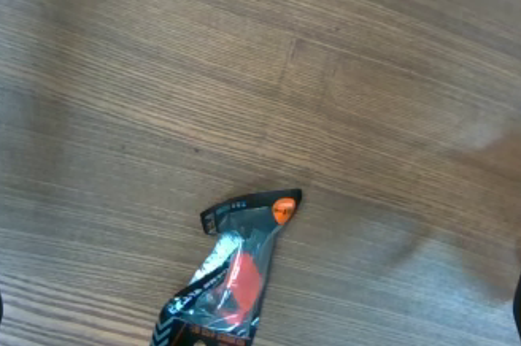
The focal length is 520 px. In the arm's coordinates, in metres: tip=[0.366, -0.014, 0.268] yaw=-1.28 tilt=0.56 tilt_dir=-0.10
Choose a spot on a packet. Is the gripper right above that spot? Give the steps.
Packet: pixel (207, 322)
Spot straight below the gripper: (166, 168)
Offset right in the image ≈ 0.029 m
Offset up in the image ≈ -0.105 m
Image right, in the arm's axes = (cos(yaw), sin(yaw)) = (cos(-1.28), sin(-1.28)) = (0.287, -0.958)
Image up, in the arm's axes = (-sin(yaw), cos(yaw)) = (0.958, 0.287)
Move = offset right · image right + offset up · image up = 0.029 · (0.287, -0.958) + (-0.105) · (0.958, 0.287) = (-0.092, -0.058) m
Goal = tip + move = (0.366, -0.014) + (-0.092, -0.058) = (0.274, -0.072) m
Length of the move = √((-0.092)² + (-0.058)²) = 0.109 m
Lined up (within 0.02 m)? 0.109 ≥ 0.02, so no
